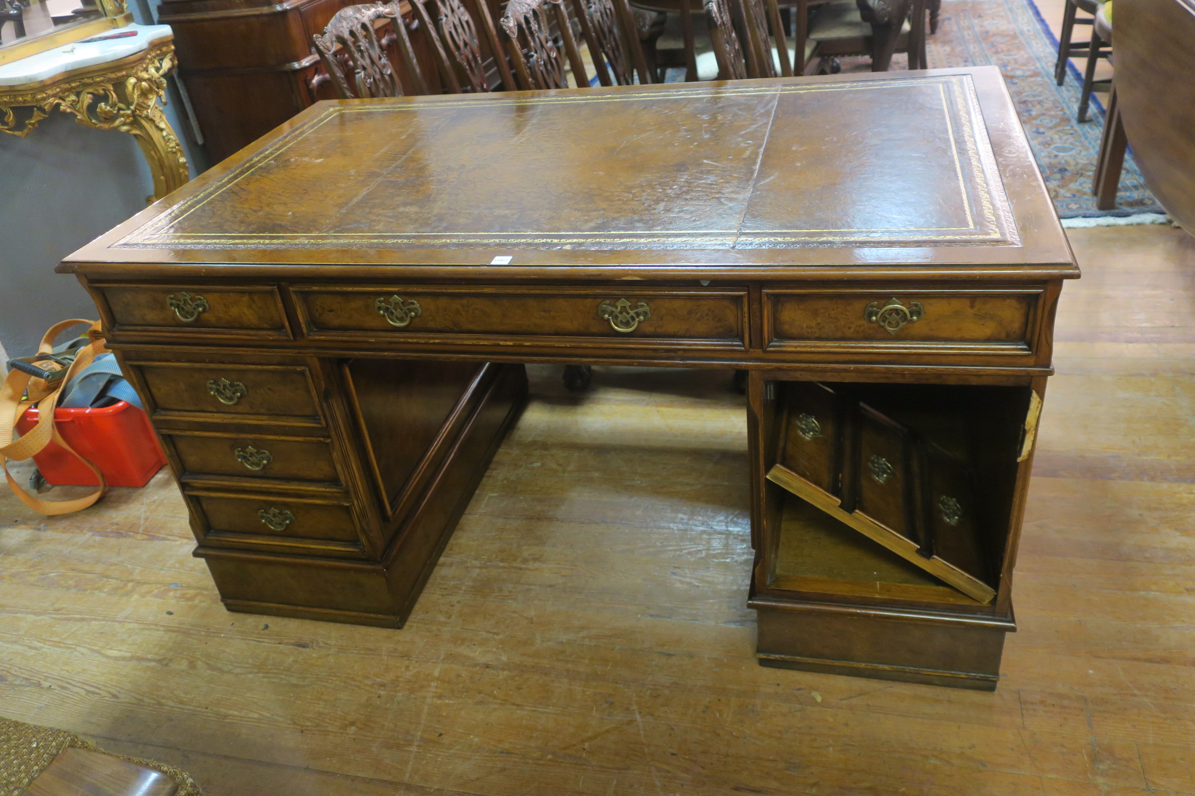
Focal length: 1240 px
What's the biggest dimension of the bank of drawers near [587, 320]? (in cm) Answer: Along its longest axis, the bank of drawers near [587, 320] measures 133.7 cm.
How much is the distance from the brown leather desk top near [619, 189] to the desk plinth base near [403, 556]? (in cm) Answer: From the brown leather desk top near [619, 189] to the desk plinth base near [403, 556] it is 80.0 cm.
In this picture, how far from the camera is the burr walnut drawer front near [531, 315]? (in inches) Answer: Seen from the camera, the burr walnut drawer front near [531, 315] lies at a depth of 71.1 in.
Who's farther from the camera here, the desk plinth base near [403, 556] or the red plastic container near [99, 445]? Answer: Given the desk plinth base near [403, 556] and the red plastic container near [99, 445], the farther one from the lens is the red plastic container.
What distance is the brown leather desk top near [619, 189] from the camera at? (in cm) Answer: The distance between the lens and the brown leather desk top near [619, 189] is 192.8 cm.
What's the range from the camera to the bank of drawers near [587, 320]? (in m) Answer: The bank of drawers near [587, 320] sits 1.786 m from the camera.
